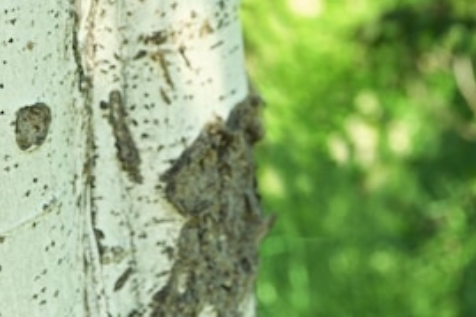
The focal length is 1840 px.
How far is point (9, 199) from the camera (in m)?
1.132
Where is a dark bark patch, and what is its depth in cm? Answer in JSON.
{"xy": [124, 137], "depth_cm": 124.3}
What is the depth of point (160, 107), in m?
1.254
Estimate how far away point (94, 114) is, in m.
1.232
